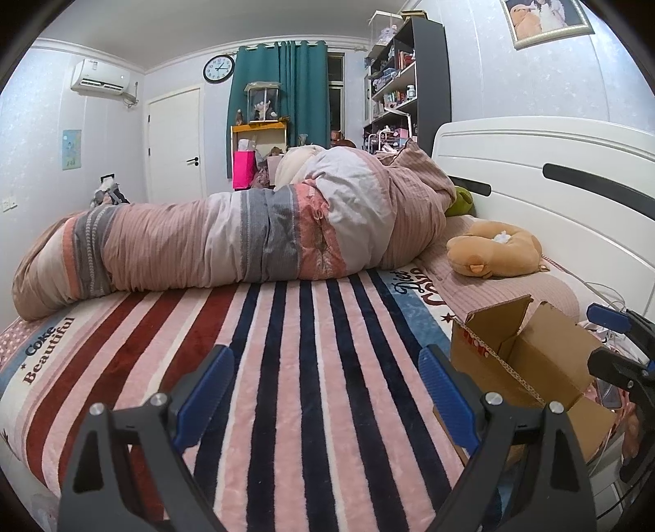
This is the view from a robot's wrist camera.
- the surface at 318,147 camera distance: 209.8 cm.
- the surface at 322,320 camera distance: 53.7 cm.
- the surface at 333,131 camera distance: 268.7 cm.
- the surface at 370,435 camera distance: 28.4 cm.
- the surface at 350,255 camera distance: 66.1 cm.
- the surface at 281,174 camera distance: 192.6 cm.
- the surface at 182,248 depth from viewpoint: 55.1 cm.
